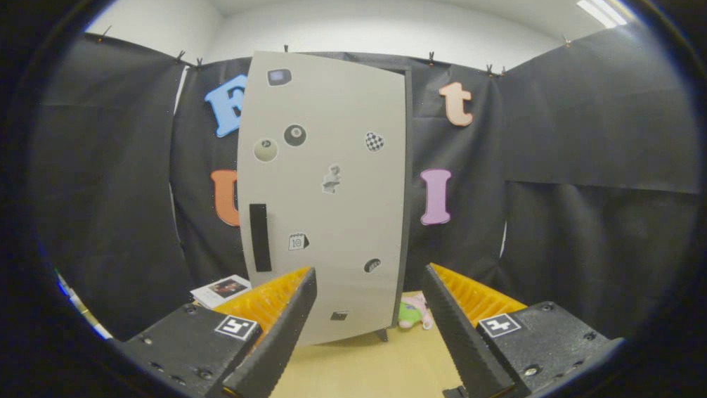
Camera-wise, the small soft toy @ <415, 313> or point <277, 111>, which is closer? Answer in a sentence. Comparing the small soft toy @ <415, 313> with point <277, 111>, the nearer to the camera is point <277, 111>.
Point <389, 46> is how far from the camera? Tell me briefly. Point <389, 46> is at a depth of 40.2 inches.
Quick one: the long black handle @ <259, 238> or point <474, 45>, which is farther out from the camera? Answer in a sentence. Of point <474, 45> and the long black handle @ <259, 238>, the more distant from the viewpoint is point <474, 45>.
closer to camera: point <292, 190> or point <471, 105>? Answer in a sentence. When point <292, 190> and point <471, 105> are compared by distance to the camera, the closer is point <292, 190>.
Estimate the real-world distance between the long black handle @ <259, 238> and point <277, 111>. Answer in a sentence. distance from the long black handle @ <259, 238> to point <277, 111> is roughly 10.0 inches
